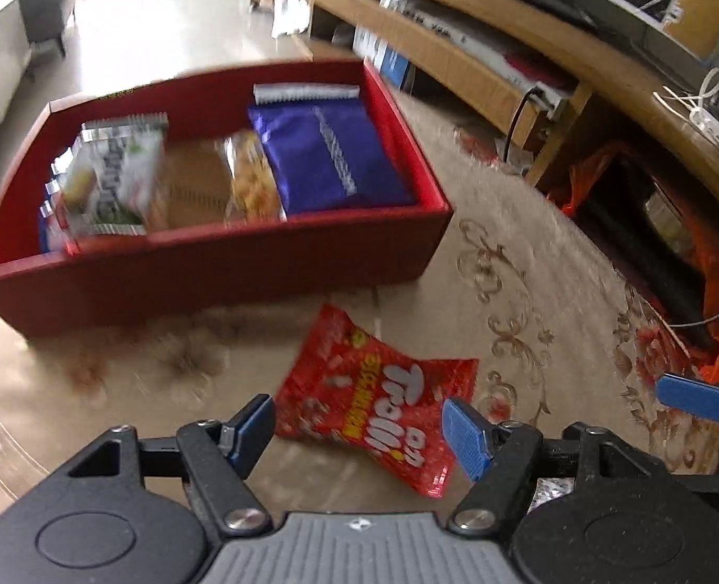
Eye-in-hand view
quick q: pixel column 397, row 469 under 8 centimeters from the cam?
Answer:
nope
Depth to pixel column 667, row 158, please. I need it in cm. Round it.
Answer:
35 centimeters
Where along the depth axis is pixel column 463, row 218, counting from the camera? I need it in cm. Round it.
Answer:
28 centimeters
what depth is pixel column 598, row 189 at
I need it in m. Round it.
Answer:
0.41 meters
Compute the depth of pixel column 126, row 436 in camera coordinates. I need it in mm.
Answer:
80 millimeters
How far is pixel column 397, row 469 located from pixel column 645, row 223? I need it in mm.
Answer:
443 millimeters
